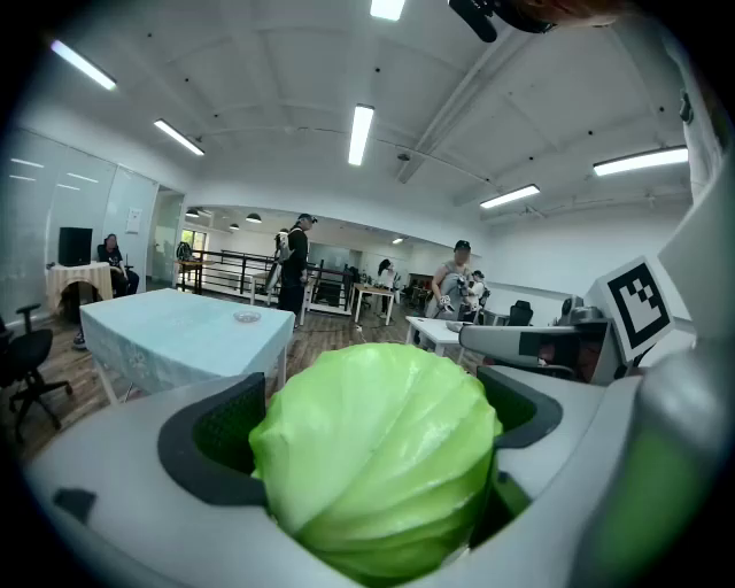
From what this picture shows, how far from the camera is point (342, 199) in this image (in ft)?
11.264

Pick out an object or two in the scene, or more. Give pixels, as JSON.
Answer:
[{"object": "cabbage", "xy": [379, 458]}]

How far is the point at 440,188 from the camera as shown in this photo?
367.6 centimetres

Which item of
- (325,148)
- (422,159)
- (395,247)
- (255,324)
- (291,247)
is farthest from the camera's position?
(395,247)

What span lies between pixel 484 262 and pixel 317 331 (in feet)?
15.191

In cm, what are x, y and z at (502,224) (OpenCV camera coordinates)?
(353.0, -178.6, 380.0)

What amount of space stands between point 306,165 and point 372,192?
1.573 meters

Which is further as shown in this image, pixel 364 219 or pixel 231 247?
pixel 231 247

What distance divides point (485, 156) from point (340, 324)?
13.182 feet

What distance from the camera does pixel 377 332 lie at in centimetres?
318.4

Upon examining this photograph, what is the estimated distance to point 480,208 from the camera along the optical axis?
152.53 inches

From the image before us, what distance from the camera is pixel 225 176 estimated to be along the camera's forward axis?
276.8 centimetres

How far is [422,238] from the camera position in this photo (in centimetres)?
390.5

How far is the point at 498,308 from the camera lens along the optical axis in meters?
3.769

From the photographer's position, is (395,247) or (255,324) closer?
(255,324)

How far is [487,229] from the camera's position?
422.0cm

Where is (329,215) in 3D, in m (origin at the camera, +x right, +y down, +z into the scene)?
(-0.872, -1.607, 3.432)

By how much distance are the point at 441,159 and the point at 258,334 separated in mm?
3717
